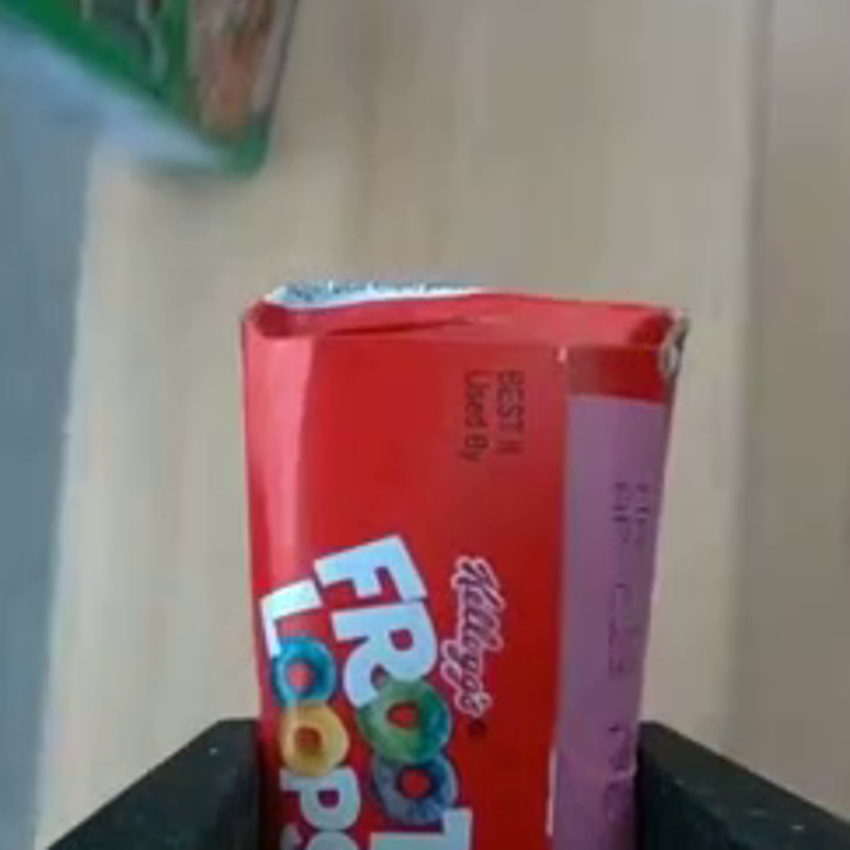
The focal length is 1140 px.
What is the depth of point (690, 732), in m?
0.253
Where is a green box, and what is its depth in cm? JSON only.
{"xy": [155, 5], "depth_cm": 26.8}
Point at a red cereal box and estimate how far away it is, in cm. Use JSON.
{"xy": [456, 407], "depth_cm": 9.6}
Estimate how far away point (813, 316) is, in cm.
38.3
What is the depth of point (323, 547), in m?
0.098
